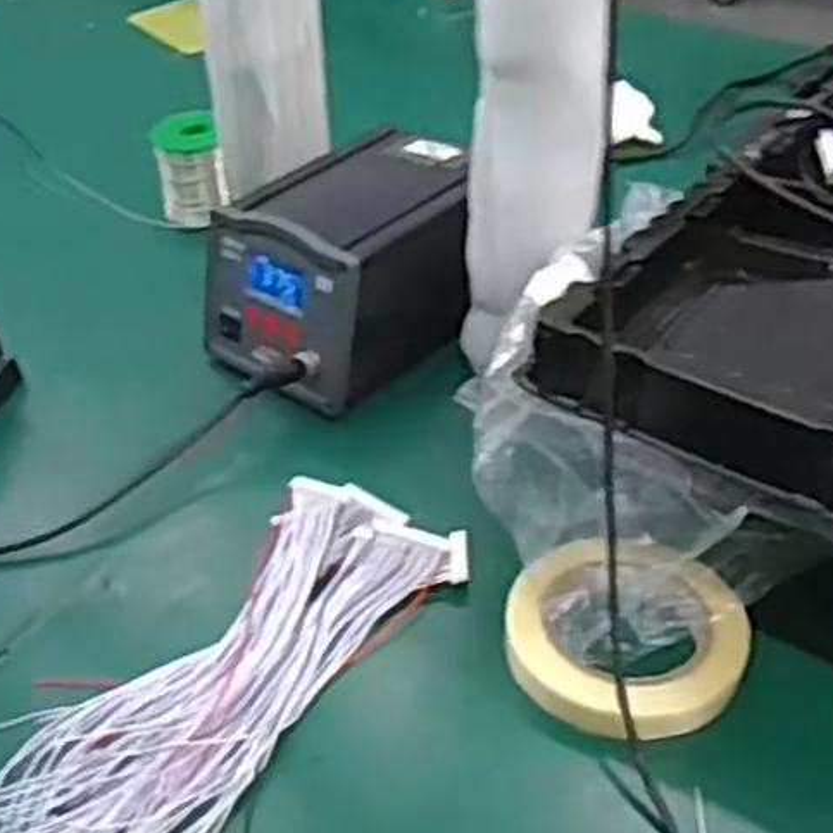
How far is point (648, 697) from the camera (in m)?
0.58
